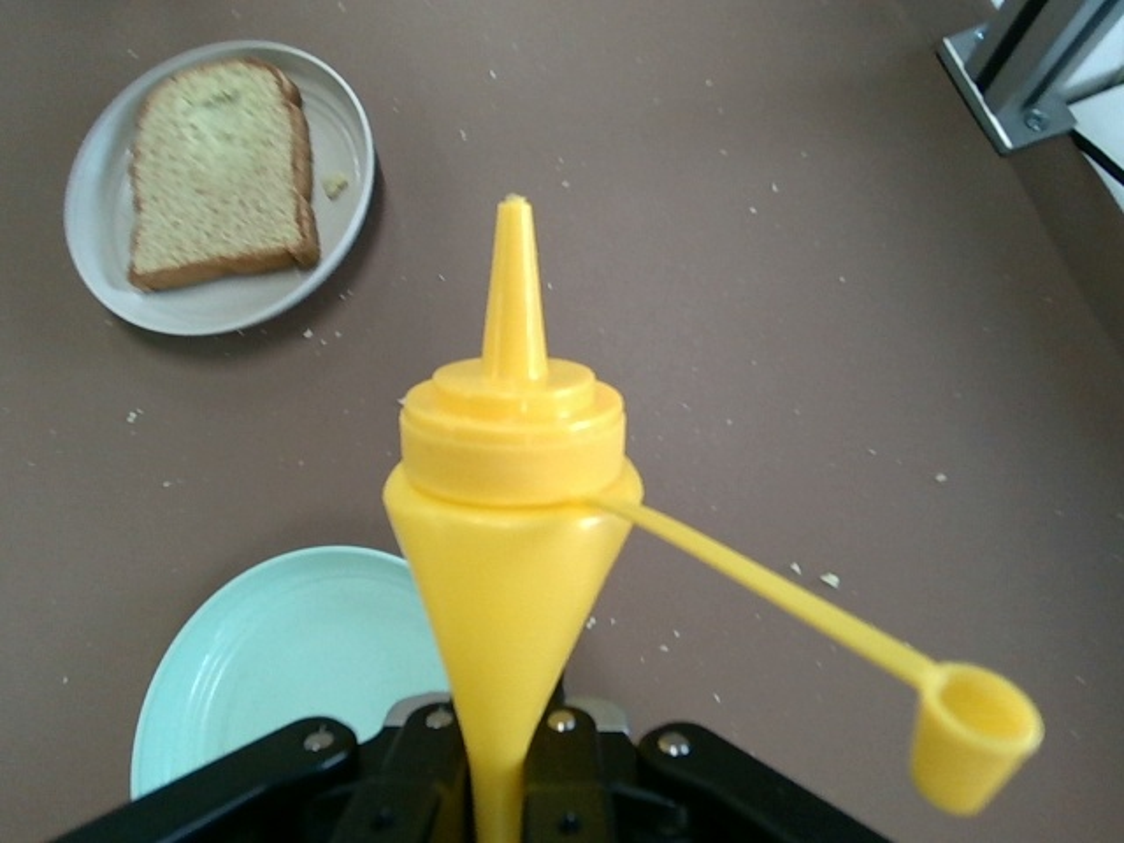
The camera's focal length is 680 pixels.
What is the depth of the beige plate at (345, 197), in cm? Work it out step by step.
Real size: about 20.0 cm
Opposite edges: (104, 305), (337, 72)
Size in the image = sqrt((337 - 104)^2 + (305 - 72)^2) = 330 px
Depth = focal length * real size / size in the image = 680 * 20.0 / 330 = 41.2 cm
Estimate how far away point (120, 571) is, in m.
0.387
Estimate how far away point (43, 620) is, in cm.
38.6
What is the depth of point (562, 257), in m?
0.401
